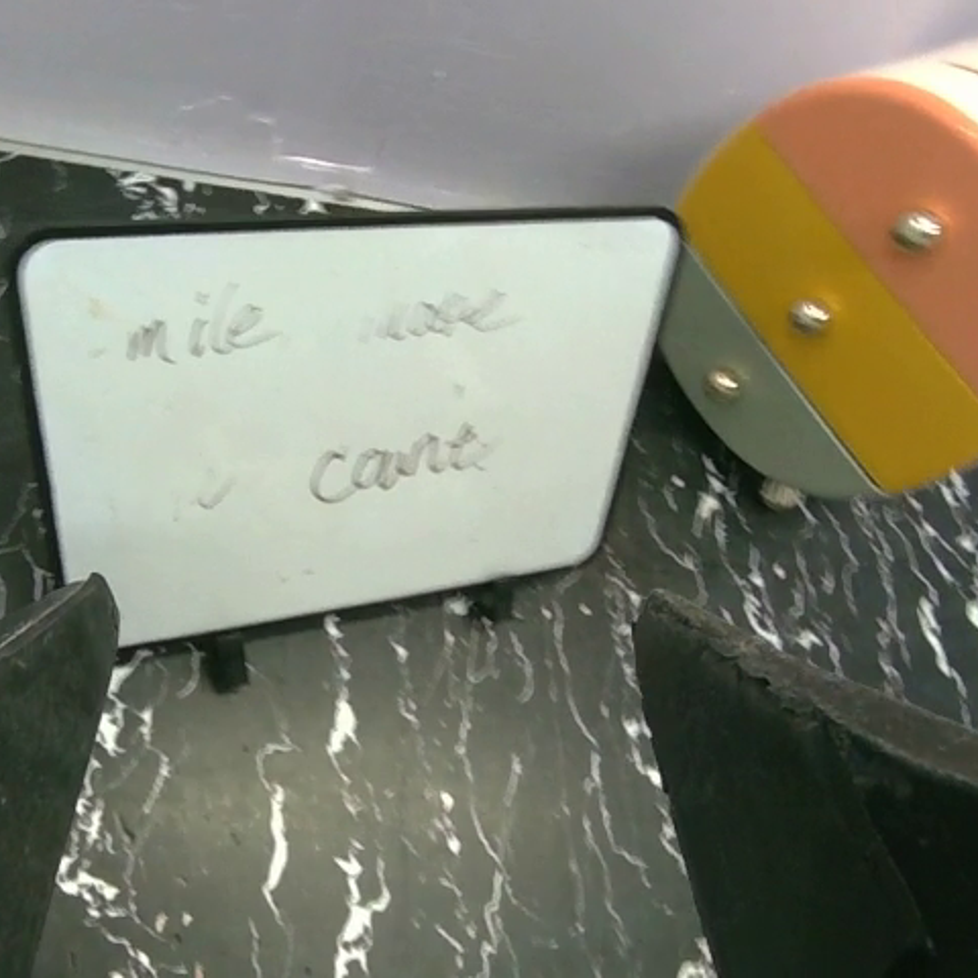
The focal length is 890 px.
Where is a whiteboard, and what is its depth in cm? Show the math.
Location: (335, 396)
Edges: (44, 445), (637, 394)
Apparent size = √((637 - 44)² + (445 - 394)²) = 595 px
Real size ≈ 28.5 cm
Distance = focal length × real size / apparent size = 890 × 28.5 / 595 = 42.6 cm
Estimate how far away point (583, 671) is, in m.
0.521
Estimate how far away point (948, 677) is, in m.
0.596
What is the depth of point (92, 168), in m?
0.564
